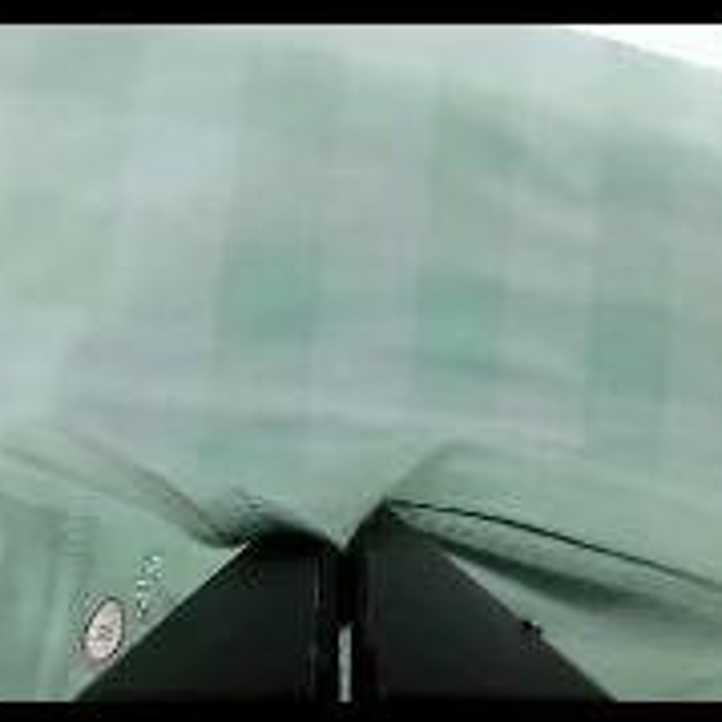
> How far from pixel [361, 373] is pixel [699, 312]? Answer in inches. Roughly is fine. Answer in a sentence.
It's about 6 inches.
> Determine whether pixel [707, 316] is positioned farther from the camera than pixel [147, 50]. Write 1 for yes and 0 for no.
1
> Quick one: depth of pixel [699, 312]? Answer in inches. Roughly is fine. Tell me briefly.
Estimated at 16 inches.
